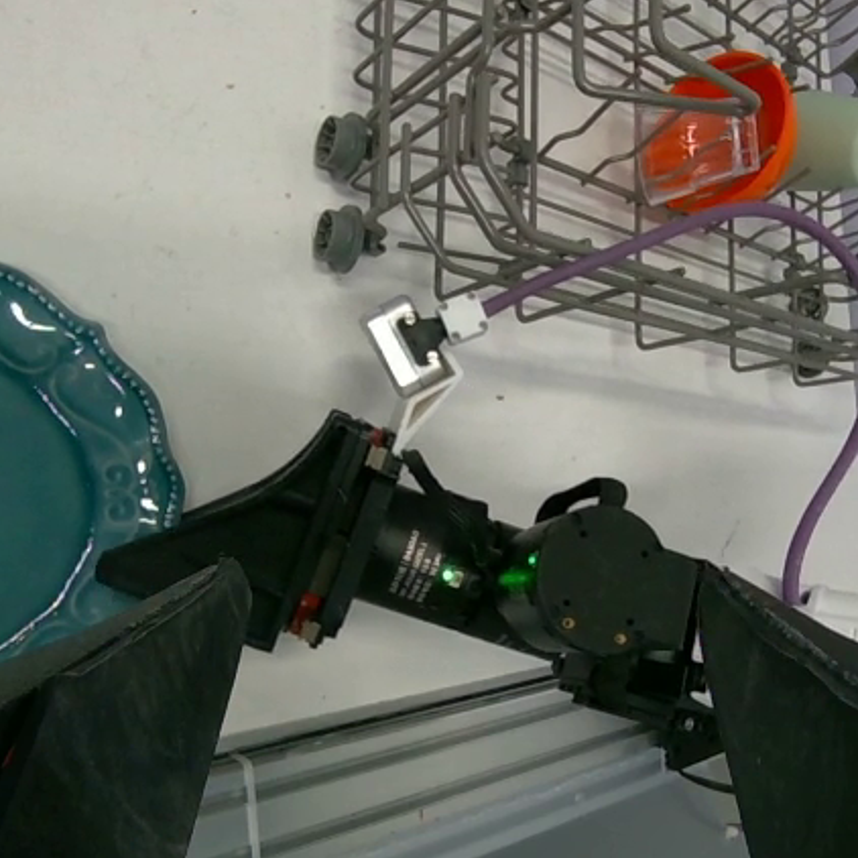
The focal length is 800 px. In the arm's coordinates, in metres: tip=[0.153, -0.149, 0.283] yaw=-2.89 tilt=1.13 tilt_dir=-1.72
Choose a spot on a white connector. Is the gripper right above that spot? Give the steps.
White connector: pixel (462, 318)
Going straight down, the gripper lands at: (99, 570)
Gap right in the picture ~ 0.111 m
Gap up in the picture ~ 0.112 m
Picture right, in the arm's axes = (cos(yaw), sin(yaw)) = (cos(-2.89), sin(-2.89)) = (-0.969, -0.249)
Picture up, in the arm's axes = (-sin(yaw), cos(yaw)) = (0.249, -0.969)
Move = gap right * picture right + gap up * picture up = 0.111 * (-0.969, -0.249) + 0.112 * (0.249, -0.969) = (-0.080, -0.136) m
Goal = tip + move = (0.153, -0.149) + (-0.080, -0.136) = (0.073, -0.285) m
Distance to move = sqrt((-0.080)**2 + (-0.136)**2) = 0.158 m
Lined up (within 0.02 m)? 0.158 >= 0.02, so no
